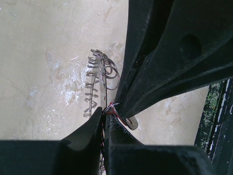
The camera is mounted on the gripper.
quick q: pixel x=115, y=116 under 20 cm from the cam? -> Yep.
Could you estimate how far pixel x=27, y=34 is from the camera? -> The depth is 34 cm.
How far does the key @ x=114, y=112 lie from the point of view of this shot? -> I'd say 12 cm.
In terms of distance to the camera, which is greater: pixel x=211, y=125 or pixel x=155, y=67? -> Pixel x=211, y=125 lies farther out.
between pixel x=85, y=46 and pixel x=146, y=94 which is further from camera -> Pixel x=85, y=46 lies farther out.
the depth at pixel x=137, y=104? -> Around 10 cm.
